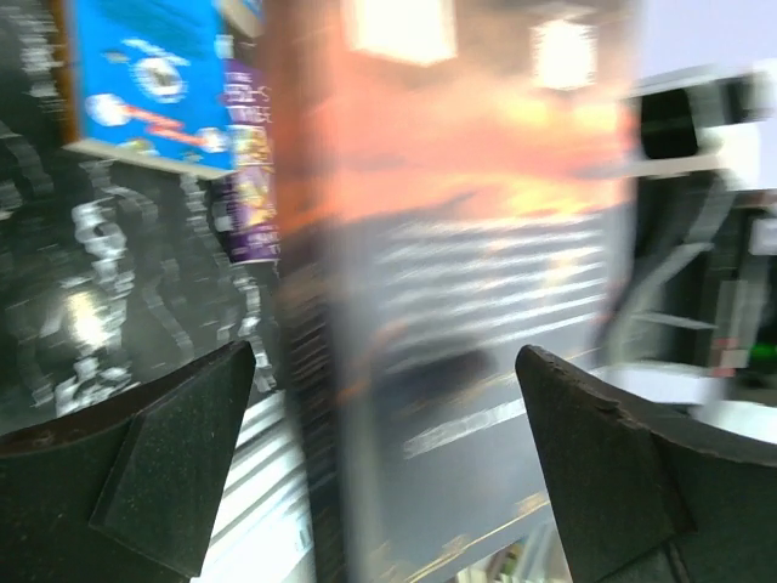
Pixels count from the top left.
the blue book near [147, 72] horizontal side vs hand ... left
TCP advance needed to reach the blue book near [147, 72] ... 29.3 cm
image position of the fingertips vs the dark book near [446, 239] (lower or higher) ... lower
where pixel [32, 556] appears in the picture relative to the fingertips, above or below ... below
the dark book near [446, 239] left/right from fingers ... 1.8 cm to the right
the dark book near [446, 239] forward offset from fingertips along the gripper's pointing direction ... 2.0 cm
